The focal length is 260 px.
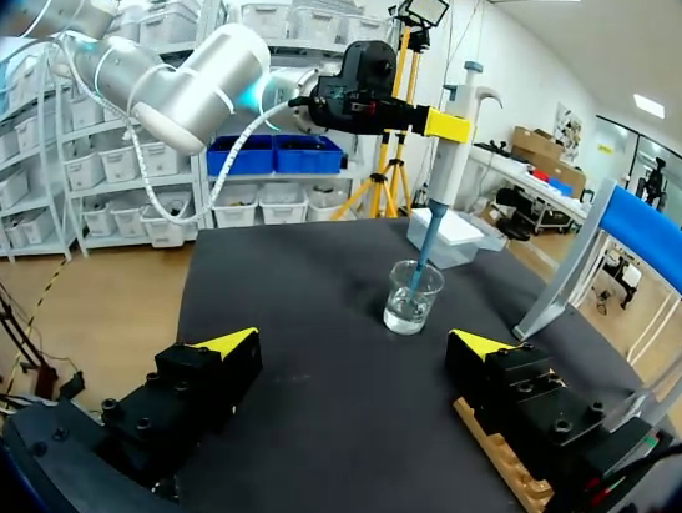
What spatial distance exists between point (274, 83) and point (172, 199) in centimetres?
167.7

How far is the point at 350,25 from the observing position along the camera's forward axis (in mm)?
1144

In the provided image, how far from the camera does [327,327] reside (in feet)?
1.11

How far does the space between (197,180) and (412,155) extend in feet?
6.26

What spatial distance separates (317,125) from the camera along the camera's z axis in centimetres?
30.2

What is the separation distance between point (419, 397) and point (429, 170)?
258.7 cm

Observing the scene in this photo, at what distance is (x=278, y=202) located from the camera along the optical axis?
1933mm

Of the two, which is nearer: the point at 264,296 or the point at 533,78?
the point at 264,296

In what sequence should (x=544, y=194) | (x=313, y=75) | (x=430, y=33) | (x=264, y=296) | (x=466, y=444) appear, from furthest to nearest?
(x=430, y=33)
(x=544, y=194)
(x=264, y=296)
(x=313, y=75)
(x=466, y=444)

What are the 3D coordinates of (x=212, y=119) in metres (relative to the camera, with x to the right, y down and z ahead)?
(-0.157, -0.160, 0.257)

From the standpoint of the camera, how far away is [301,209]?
1680 millimetres

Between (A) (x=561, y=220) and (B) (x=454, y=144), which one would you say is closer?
(B) (x=454, y=144)

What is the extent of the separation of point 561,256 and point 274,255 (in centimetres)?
322.1

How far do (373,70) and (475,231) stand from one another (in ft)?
1.23

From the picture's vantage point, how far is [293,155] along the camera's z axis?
1.47 m

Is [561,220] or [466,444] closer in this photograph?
[466,444]

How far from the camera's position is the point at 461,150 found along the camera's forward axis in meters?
0.21

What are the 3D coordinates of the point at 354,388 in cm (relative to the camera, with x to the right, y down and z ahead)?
(1.3, 14.6, 26.5)

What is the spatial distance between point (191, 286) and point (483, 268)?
536 millimetres

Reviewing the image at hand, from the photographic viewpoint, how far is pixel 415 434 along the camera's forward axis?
0.22m

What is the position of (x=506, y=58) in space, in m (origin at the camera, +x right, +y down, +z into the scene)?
(1.903, -2.282, 1.933)

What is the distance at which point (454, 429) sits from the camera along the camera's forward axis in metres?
0.22

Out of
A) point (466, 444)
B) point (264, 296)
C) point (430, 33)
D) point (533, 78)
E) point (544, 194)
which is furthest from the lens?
point (533, 78)
